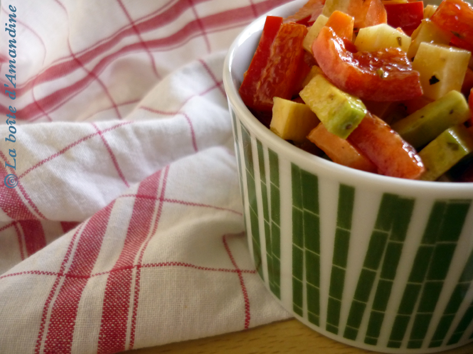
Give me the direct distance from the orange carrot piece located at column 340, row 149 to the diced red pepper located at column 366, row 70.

0.9 inches

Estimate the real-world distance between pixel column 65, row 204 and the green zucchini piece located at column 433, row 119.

5.4 inches

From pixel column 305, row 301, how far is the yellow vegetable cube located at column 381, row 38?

3.2 inches

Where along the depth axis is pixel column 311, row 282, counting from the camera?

7.3 inches

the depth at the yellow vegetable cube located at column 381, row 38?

6.8 inches

